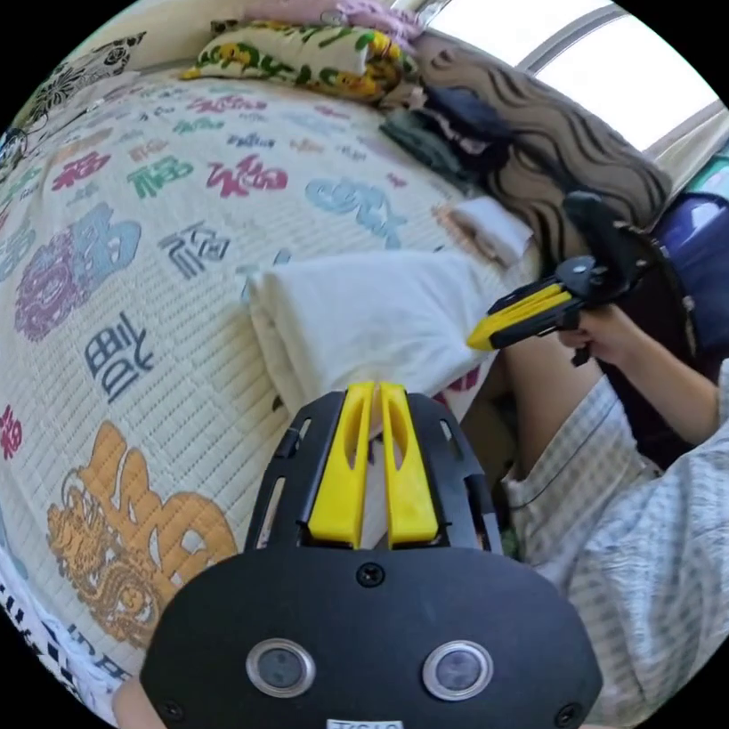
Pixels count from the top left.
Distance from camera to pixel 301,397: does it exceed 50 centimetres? no
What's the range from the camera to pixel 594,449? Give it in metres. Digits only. 0.276
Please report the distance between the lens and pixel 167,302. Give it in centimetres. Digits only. 22.6
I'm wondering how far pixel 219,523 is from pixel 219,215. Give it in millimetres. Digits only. 381
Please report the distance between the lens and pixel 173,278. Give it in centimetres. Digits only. 23.7
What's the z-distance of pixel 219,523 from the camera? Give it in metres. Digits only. 0.175
